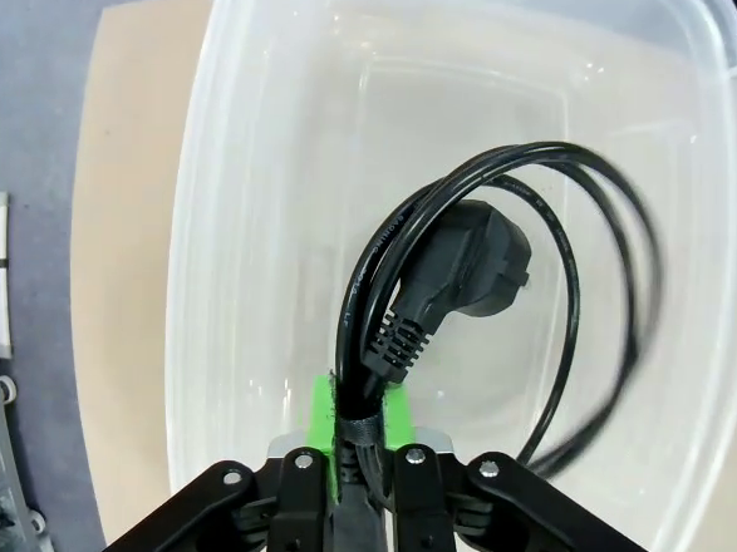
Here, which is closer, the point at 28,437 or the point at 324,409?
the point at 324,409

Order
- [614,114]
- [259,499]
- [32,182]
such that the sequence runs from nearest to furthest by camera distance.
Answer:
[259,499], [614,114], [32,182]

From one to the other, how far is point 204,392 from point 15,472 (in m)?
1.352

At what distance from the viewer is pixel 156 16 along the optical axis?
0.747ft

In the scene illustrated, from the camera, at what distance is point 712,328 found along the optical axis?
0.496 ft

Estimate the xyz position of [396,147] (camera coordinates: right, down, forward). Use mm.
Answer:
(15, -68, 232)

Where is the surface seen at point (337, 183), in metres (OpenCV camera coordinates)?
(-0.016, -0.048, 0.232)

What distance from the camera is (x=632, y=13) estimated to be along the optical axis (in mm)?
169

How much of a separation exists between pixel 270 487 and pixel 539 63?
0.249m

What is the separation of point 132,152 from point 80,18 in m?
1.320

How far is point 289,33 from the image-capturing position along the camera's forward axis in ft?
0.703

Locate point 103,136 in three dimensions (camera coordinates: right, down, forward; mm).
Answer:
(-158, -85, 231)

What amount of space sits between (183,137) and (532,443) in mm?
257

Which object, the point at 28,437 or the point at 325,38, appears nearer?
the point at 325,38

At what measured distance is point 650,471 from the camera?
0.171 metres

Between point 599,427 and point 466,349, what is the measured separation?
8.8cm

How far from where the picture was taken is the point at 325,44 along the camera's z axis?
0.222m

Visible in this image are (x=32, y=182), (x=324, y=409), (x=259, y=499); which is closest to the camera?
(x=259, y=499)

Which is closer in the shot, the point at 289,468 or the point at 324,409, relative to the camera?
the point at 289,468

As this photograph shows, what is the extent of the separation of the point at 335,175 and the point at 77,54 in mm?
1333

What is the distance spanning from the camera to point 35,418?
1106 mm

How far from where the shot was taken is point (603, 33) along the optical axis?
0.196 metres

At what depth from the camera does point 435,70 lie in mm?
229
